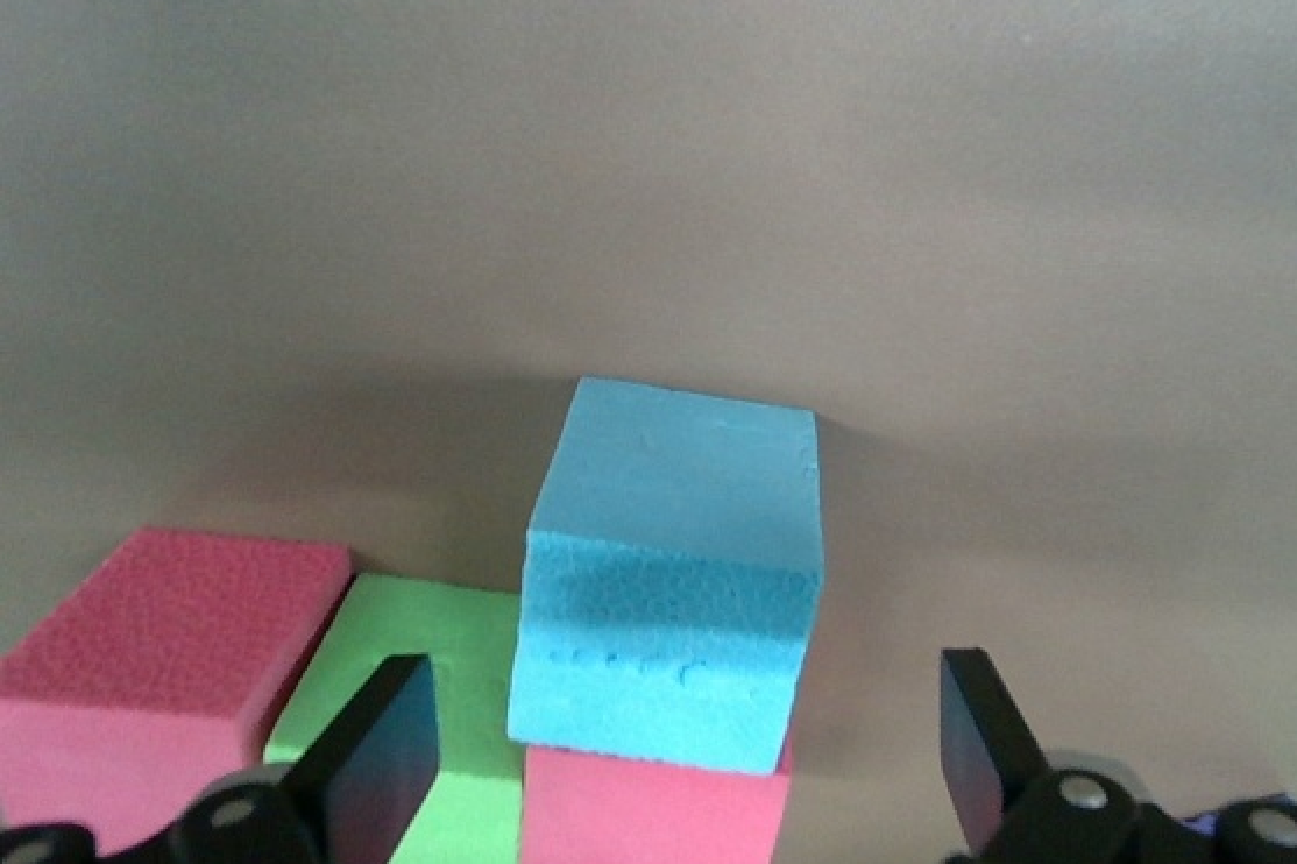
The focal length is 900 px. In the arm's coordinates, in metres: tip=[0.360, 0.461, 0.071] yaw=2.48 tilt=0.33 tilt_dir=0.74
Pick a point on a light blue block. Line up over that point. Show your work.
Light blue block: pixel (669, 576)
Spot straight below the gripper: (697, 618)
Error right in the image ≈ -0.005 m
Error up in the image ≈ 0.010 m
Image right, in the arm's axes = (cos(yaw), sin(yaw)) = (cos(2.48), sin(2.48)) = (-0.789, 0.614)
Image up, in the arm's axes = (-sin(yaw), cos(yaw)) = (-0.614, -0.789)
Move = error right * image right + error up * image up = -0.005 * (-0.789, 0.614) + 0.010 * (-0.614, -0.789) = (-0.002, -0.011) m
New position = tip + move = (0.360, 0.461) + (-0.002, -0.011) = (0.358, 0.450) m
Distance to move = sqrt((-0.002)^2 + (-0.011)^2) = 0.011 m
Lined up before the move (within 0.02 m)? 0.011 < 0.02, so yes
